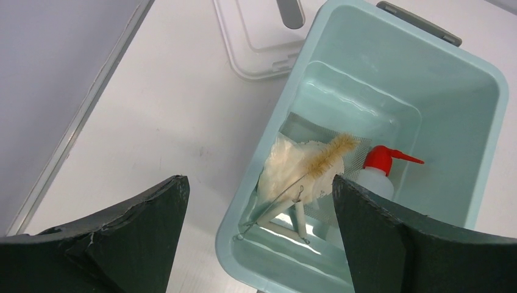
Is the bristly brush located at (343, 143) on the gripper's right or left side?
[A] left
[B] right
B
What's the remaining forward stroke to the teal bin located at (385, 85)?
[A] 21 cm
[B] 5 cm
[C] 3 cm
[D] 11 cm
A
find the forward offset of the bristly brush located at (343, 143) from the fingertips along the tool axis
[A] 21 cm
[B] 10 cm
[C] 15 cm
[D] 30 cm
C
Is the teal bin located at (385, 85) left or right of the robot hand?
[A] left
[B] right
B
